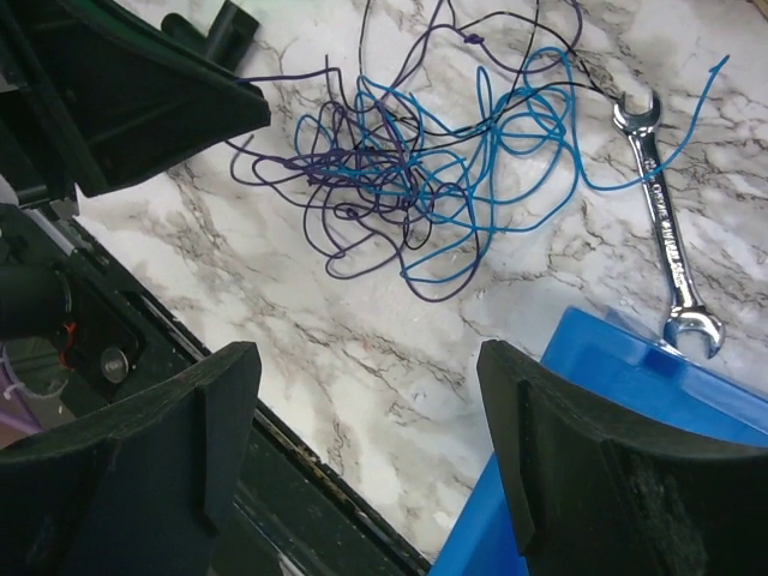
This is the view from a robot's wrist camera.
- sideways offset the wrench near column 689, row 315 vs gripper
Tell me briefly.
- About 173 mm right, I think.
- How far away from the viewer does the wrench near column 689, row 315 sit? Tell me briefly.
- I'd estimate 256 mm.
